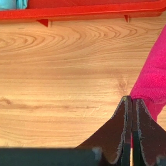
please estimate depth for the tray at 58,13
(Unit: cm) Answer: That's 39.4 cm.
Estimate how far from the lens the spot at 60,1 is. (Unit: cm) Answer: 47.1 cm from the camera.
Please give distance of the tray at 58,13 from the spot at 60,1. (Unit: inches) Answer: My estimate is 3.5 in.
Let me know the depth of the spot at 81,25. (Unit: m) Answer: The depth is 0.455 m.
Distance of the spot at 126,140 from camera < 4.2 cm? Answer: No
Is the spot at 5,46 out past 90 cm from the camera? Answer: No
